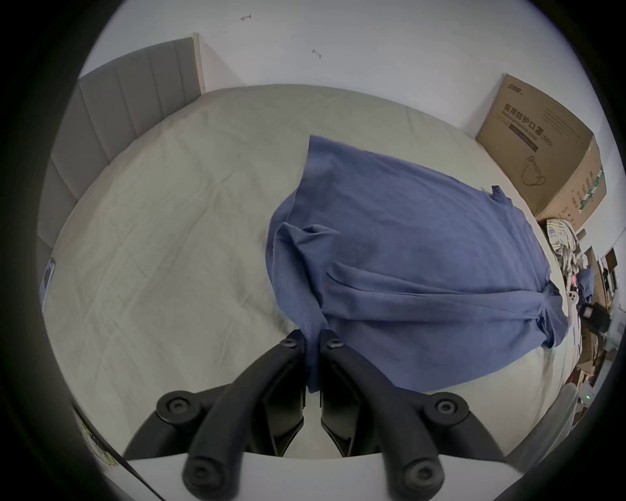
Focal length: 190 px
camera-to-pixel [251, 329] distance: 0.14 meters
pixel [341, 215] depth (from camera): 0.20 meters
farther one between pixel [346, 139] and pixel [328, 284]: pixel [346, 139]
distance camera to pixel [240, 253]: 0.17 meters
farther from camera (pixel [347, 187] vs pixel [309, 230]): pixel [347, 187]
